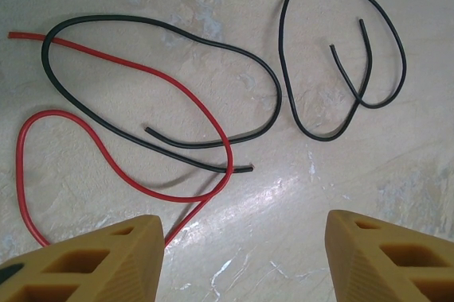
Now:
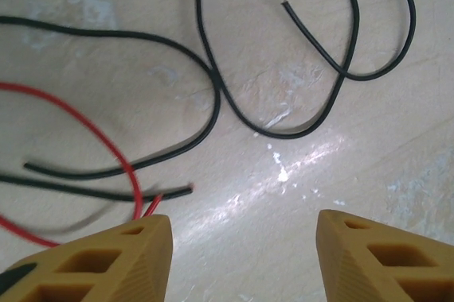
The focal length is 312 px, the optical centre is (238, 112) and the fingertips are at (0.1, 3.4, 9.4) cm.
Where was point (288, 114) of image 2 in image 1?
[321, 123]
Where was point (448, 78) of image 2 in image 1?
[421, 117]
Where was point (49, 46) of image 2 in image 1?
[177, 46]
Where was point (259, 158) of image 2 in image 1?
[298, 153]
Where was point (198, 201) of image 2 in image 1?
[254, 179]
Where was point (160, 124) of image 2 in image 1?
[238, 115]
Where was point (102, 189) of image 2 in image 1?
[190, 157]
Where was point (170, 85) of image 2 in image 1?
[249, 88]
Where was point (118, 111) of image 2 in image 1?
[213, 100]
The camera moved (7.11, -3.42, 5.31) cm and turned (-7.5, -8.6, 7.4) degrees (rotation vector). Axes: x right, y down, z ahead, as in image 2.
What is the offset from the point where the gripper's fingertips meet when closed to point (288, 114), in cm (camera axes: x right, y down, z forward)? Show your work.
In image 1: (321, 123)
Lens distortion: small
Corrected for the turn = (321, 123) rotated by (7.5, 8.6, -7.4) degrees = (372, 67)
Disparity in x = 372 - 288 = 84 px
Pixels from centre = 372 - 238 = 134 px
Depth = (focal length · move right - pixels from centre · move ahead) / disparity = (312 · 7.11 - 134 · 5.31) / 84 = (2218.32 - 711.54) / 84 = 1506.78 / 84 = 17.9 cm
Right of the camera = (x - centre x) · depth / focal length = (288 - 238) · 17.9 / 312 = 2.9 cm
Down from the camera = (y - centre y) · depth / focal length = (114 - 112) · 17.9 / 312 = 0.1 cm
Offset = (right, down, depth) - fingertips = (2.9, 0.1, 17.9) - (0.1, 3.4, 9.4) = (2.8, -3.3, 8.5) cm
Is that point where the fingertips would close? no
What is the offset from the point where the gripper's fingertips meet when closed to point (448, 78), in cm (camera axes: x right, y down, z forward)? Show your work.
In image 1: (421, 117)
Lens distortion: small
Corrected for the turn = (421, 117) rotated by (7.5, 8.6, -7.4) degrees = (490, 44)
Disparity in x = 490 - 448 = 42 px
Pixels from centre = 490 - 238 = 252 px
Depth = (focal length · move right - pixels from centre · move ahead) / disparity = (312 · 7.11 - 252 · 5.31) / 42 = (2218.32 - 1338.12) / 42 = 880.2 / 42 = 21.0 cm
Right of the camera ≈ 14.3 cm
Down from the camera ≈ -2.3 cm
Offset = (right, down, depth) - fingertips = (14.3, -2.3, 21.0) - (0.1, 3.4, 9.4) = (14.2, -5.7, 11.6) cm
Is that point where the fingertips would close? no
